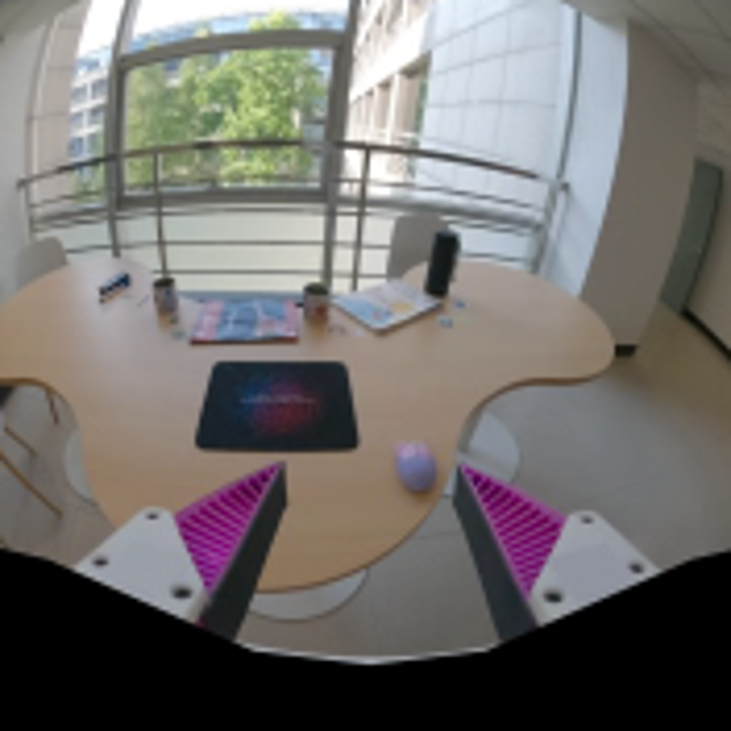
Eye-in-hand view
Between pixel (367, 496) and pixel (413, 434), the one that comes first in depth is pixel (367, 496).
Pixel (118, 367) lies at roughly 28.3 in from the camera.
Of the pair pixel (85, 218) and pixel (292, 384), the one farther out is pixel (85, 218).
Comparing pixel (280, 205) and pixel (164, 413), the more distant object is pixel (280, 205).
